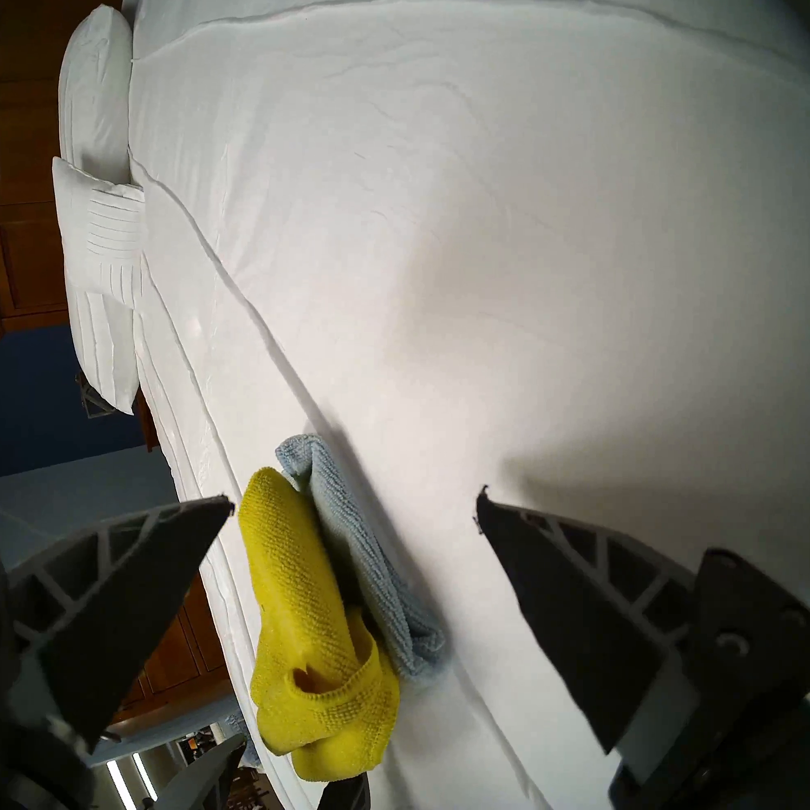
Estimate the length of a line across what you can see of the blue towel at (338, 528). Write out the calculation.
True span: about 13.7 cm
Edge pixels: (283, 441), (433, 677)
Span in the image = sqrt((433 - 283)^2 + (677 - 441)^2) = 280 px
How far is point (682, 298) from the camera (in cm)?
7.9
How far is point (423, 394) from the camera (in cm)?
15.8
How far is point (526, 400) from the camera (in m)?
0.118
